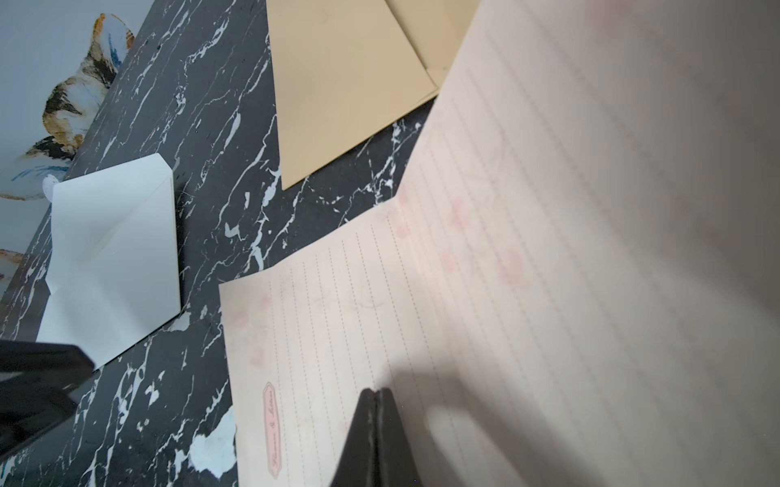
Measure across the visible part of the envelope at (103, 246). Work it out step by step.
Physical size ≈ 14.2 cm
Edge pixels: (98, 171), (111, 359)
Size in pixels = √((111 − 98)² + (359 − 171)²) = 188 px
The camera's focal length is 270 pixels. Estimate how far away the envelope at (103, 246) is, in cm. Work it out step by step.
Distance from the camera = focal length × physical size ÷ size in pixels = 270 × 14.2 ÷ 188 = 20.4 cm
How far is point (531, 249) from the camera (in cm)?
6.0
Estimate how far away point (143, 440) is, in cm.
16.0
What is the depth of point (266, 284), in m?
0.145
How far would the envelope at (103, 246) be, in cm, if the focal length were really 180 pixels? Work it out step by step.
Distance from the camera = focal length × physical size ÷ size in pixels = 180 × 14.2 ÷ 188 = 13.6 cm
